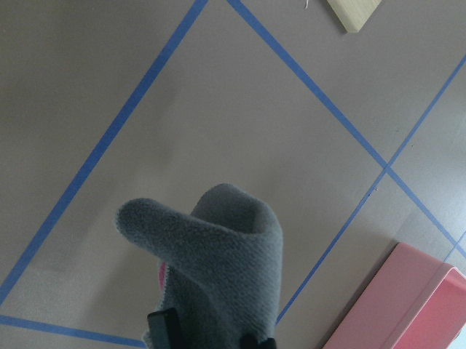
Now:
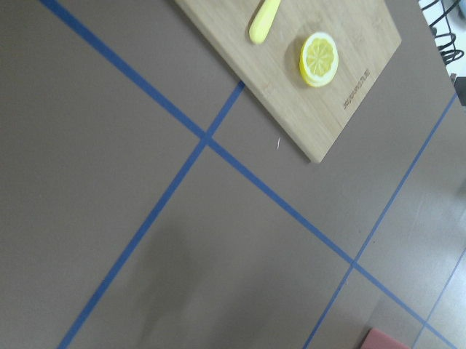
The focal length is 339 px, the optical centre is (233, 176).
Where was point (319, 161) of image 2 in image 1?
[357, 29]
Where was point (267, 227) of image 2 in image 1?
[290, 111]
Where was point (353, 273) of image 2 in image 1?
[385, 179]
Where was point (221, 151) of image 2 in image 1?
[236, 2]
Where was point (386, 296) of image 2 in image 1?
[419, 209]
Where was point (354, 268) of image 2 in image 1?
[386, 173]
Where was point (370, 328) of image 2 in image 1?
[398, 242]
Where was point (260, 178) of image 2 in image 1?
[283, 46]
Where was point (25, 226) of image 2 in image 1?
out of view
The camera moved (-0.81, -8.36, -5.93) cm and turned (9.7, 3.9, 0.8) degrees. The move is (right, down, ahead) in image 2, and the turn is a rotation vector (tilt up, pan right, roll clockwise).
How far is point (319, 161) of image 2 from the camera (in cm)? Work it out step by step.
Same point in image 1: (357, 29)
Lens distortion: small
Without the rotation = (357, 29) rotated by (-9.7, -3.9, -0.8) degrees = (324, 94)
Shift in y = 94 − 161 = -67 px
Pixels from centre = 94 − 176 = -82 px
Depth = (focal length × move down − pixels from centre × move ahead) / shift = (339 × (-8.36) − (-82) × (-5.93)) / (-67) = (-2834.04 − 486.26) / (-67) = -3320.3 / (-67) = 49.6 cm
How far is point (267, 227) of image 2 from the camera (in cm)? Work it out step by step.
Same point in image 1: (290, 111)
Lens distortion: small
Without the rotation = (290, 111) rotated by (-9.7, -3.9, -0.8) degrees = (265, 169)
Shift in y = 169 − 227 = -58 px
Pixels from centre = 169 − 176 = -7 px
Depth = (focal length × move down − pixels from centre × move ahead) / shift = (339 × (-8.36) − (-7) × (-5.93)) / (-58) = (-2834.04 − 41.51) / (-58) = -2875.55 / (-58) = 49.6 cm
